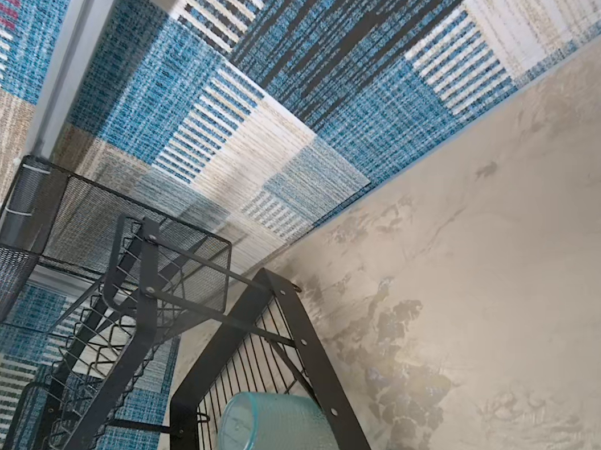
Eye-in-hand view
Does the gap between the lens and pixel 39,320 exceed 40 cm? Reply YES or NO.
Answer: YES
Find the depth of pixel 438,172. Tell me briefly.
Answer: Maybe 47 cm.
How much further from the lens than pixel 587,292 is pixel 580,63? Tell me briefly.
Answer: Just about 9 cm.
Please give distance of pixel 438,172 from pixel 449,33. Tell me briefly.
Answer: It comes to 14 cm.
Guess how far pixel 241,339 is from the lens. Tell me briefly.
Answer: Somewhere near 63 cm.
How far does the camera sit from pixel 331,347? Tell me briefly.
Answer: Roughly 49 cm.
